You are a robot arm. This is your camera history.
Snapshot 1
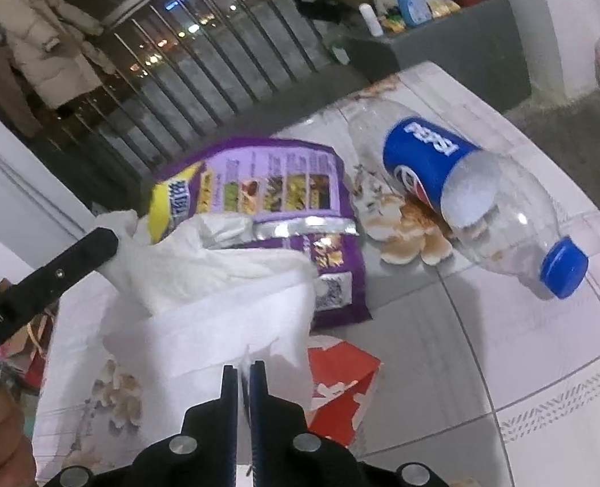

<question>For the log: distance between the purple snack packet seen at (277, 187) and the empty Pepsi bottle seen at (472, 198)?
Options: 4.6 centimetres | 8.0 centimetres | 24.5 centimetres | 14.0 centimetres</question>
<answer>14.0 centimetres</answer>
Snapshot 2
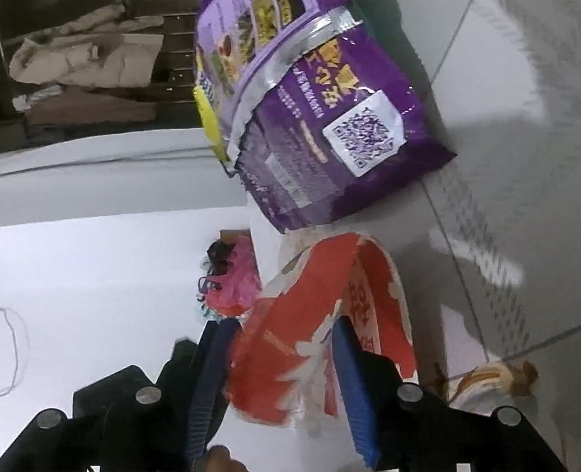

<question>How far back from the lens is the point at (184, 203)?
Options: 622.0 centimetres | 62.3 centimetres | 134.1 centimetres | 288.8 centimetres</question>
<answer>134.1 centimetres</answer>
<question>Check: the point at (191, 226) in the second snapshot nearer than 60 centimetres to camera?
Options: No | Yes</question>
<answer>No</answer>
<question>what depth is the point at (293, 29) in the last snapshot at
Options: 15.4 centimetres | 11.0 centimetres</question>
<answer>11.0 centimetres</answer>
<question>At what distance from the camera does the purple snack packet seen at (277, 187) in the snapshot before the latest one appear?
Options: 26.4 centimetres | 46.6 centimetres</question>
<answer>26.4 centimetres</answer>
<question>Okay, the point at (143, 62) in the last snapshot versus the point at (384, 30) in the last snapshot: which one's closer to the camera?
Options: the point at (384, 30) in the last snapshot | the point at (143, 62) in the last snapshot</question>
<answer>the point at (384, 30) in the last snapshot</answer>
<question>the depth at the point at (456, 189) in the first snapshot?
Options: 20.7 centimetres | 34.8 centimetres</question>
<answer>20.7 centimetres</answer>
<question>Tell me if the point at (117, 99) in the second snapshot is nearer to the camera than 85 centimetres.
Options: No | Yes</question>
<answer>No</answer>
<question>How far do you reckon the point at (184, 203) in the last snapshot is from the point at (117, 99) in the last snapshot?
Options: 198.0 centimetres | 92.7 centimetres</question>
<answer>92.7 centimetres</answer>
